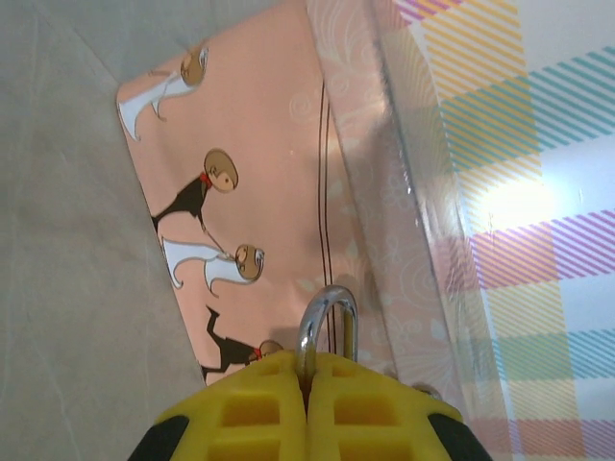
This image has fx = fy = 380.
The photo places pixel (286, 248) at a depth of 11.1 cm.
The direct distance between pixel (273, 64) and pixel (286, 248) works out to 5.1 cm.
From the look of it, pixel (477, 91) is 40.8 cm from the camera.
The depth gap between pixel (487, 14) and the farther pixel (602, 335) is 12.3 cm.
In the depth comparison of pixel (613, 327) and pixel (273, 64), the closer one is pixel (273, 64).
In this image, the depth of pixel (261, 253) is roughly 11.4 cm.
Straight-line distance, pixel (477, 91) to pixel (602, 335): 37.0 cm.
